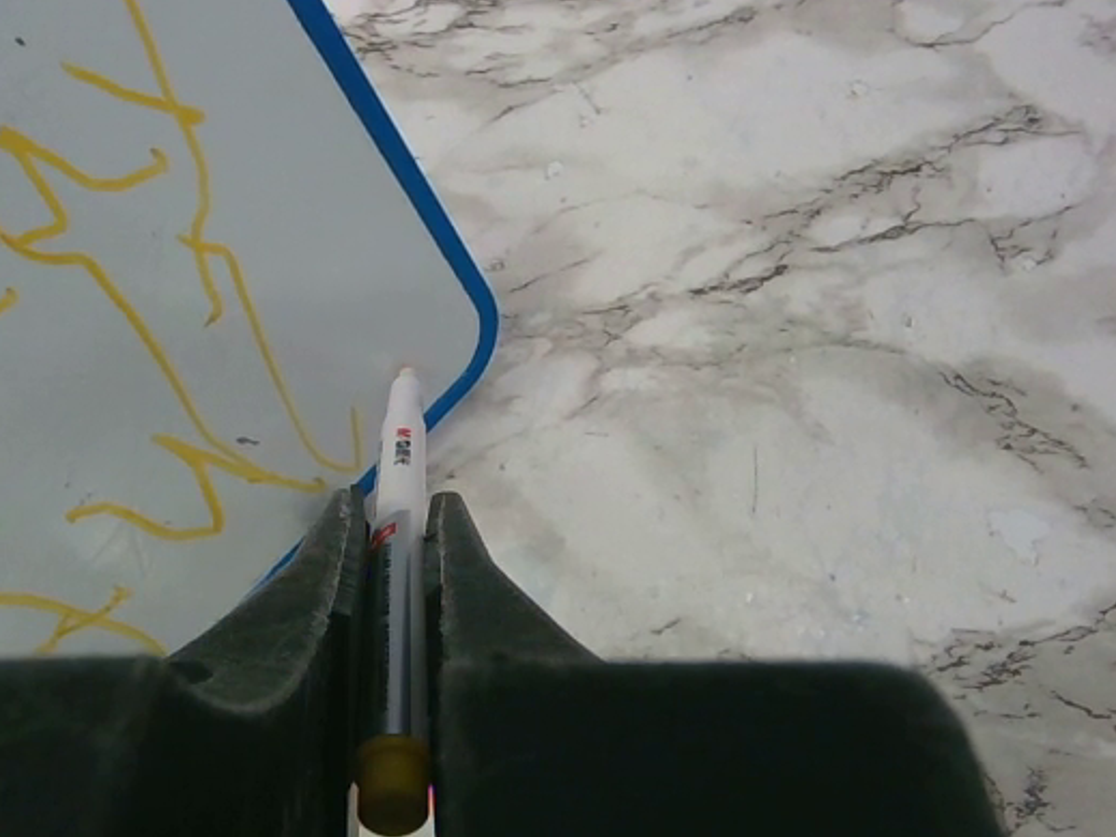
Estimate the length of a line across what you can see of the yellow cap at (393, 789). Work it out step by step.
Actual size ≈ 1.0 cm
Edge pixels: (393, 736), (393, 835)
Size in pixels = 835 − 736 = 99 px
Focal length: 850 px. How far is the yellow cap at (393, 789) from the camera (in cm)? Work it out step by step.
Depth = focal length × actual size ÷ size in pixels = 850 × 1.0 ÷ 99 = 8.6 cm
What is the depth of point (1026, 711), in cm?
20.7
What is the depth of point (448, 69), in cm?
30.3
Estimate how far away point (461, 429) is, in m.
0.254
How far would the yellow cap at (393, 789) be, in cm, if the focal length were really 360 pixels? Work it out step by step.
Depth = focal length × actual size ÷ size in pixels = 360 × 1.0 ÷ 99 = 3.6 cm
